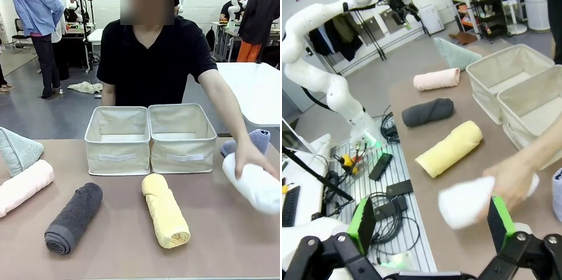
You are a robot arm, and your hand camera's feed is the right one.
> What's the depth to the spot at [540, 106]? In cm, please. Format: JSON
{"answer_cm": 67.6}
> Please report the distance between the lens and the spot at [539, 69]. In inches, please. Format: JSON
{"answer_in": 27.8}
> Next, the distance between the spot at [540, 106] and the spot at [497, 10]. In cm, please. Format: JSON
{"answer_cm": 279.9}
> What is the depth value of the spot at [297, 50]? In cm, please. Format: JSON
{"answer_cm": 71.8}
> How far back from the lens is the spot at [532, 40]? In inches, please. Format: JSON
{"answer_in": 100.0}
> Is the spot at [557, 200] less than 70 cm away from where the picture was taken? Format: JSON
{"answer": true}
